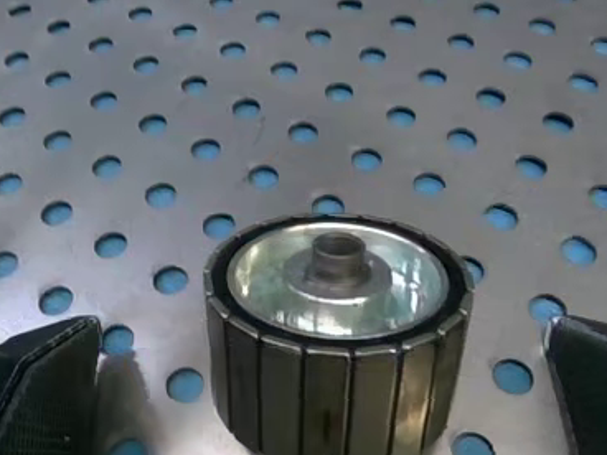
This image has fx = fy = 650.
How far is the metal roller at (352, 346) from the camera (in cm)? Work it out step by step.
Actual span ≈ 3.4 cm
Opposite edges: (211, 346), (462, 346)
Span in the image = 462 - 211 = 251 px
Distance from the camera = focal length * actual span / span in the image = 650 * 3.4 / 251 = 8.8 cm
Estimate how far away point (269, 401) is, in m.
0.086
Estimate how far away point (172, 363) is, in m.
0.110
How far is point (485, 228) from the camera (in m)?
0.124
